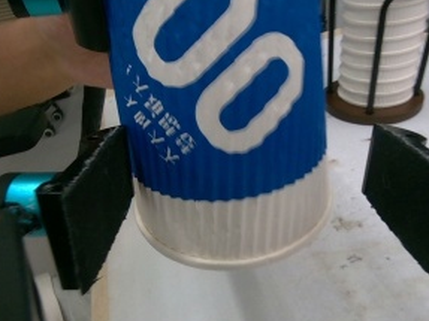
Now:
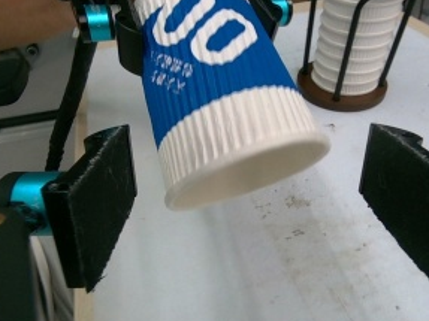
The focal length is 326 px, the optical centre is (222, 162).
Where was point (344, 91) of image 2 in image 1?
[377, 103]
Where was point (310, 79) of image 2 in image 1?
[337, 97]
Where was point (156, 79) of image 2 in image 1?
moved
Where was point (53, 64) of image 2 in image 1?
[76, 127]
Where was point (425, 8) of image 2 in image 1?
out of view
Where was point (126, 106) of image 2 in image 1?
hidden
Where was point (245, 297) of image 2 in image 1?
out of view
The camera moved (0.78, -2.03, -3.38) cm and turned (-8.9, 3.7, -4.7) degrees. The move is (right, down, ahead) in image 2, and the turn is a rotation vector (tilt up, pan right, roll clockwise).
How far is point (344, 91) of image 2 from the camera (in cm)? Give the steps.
Same point in image 1: (377, 103)
Lens distortion: small
With the camera's turn undone = (377, 103) rotated by (8.9, -3.7, 4.7) degrees = (364, 64)
Disparity in y = 64 - 91 = -27 px
Pixels from centre = 64 - 162 = -98 px
Depth = (focal length · move down - pixels from centre · move ahead) / disparity = (326 · (-2.03) - (-98) · (-3.38)) / (-27) = (-661.78 - 331.24) / (-27) = -993.02 / (-27) = 36.8 cm
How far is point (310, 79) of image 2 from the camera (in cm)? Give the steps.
Same point in image 1: (337, 97)
Lens distortion: small
With the camera's turn undone = (337, 97) rotated by (8.9, -3.7, 4.7) degrees = (325, 53)
Disparity in y = 53 - 79 = -26 px
Pixels from centre = 53 - 162 = -109 px
Depth = (focal length · move down - pixels from centre · move ahead) / disparity = (326 · (-2.03) - (-109) · (-3.38)) / (-26) = (-661.78 - 368.42) / (-26) = -1030.2 / (-26) = 39.6 cm
